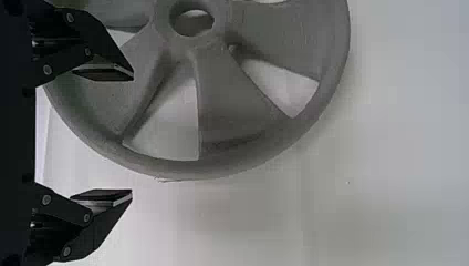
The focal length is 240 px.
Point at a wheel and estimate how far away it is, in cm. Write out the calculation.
Position in the image: (231, 122)
Edges: (44, 90), (334, 90)
Apparent span = 334 - 44 = 290 px
Actual span ≈ 25.0 cm
Distance = focal length * actual span / apparent span = 240 * 25.0 / 290 = 20.7 cm
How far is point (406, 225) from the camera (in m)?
0.225
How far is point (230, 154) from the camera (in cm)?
20.4
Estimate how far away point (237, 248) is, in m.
0.224
